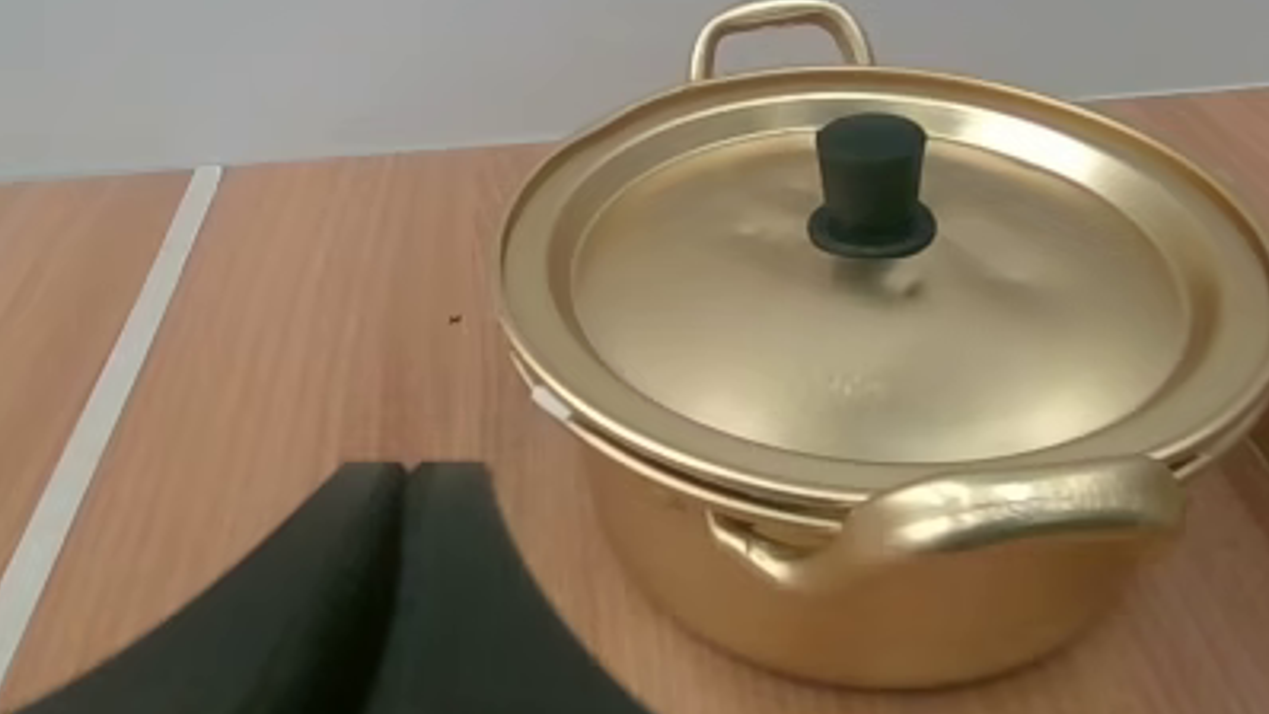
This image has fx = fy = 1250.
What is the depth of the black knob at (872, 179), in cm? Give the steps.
Actual span ≈ 3.2 cm
Opposite edges: (872, 113), (872, 259)
Span in the image = 259 − 113 = 146 px
Distance from the camera = focal length × actual span ÷ span in the image = 1250 × 3.2 ÷ 146 = 27.4 cm
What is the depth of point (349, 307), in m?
0.407
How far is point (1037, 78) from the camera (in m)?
0.480
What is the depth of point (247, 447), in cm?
35.1
